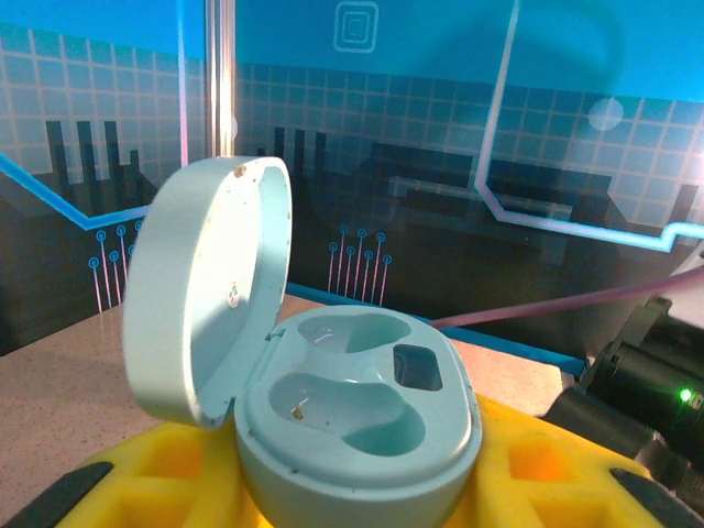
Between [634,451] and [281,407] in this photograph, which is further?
[634,451]

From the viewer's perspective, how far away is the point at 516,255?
0.710m

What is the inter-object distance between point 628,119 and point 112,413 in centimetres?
77.4

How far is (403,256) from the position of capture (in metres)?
0.787

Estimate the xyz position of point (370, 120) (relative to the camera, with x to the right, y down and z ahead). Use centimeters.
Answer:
(3.2, -24.7, 73.9)

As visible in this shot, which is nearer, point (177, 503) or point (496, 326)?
point (177, 503)

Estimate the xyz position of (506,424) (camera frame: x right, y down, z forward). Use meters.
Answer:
(0.027, 0.028, 0.073)

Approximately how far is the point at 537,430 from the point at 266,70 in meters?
0.829

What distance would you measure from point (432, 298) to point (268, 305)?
70.9 centimetres

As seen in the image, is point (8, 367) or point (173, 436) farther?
point (8, 367)

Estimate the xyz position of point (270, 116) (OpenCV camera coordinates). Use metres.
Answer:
(-0.155, -0.278, 0.807)

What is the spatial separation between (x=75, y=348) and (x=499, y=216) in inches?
26.33

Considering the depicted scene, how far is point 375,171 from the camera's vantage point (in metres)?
0.761

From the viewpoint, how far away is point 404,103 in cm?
71.0

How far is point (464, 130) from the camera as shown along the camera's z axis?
686mm

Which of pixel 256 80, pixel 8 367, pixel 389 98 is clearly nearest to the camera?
pixel 8 367

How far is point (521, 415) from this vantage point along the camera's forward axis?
3.03 inches

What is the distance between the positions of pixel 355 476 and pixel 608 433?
156 mm

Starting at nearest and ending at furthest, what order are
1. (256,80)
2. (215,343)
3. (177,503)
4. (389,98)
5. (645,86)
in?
(177,503) → (215,343) → (645,86) → (389,98) → (256,80)

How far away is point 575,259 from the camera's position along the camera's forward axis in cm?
67.7

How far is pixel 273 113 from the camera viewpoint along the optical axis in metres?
0.803

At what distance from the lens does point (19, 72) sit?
1.685 feet
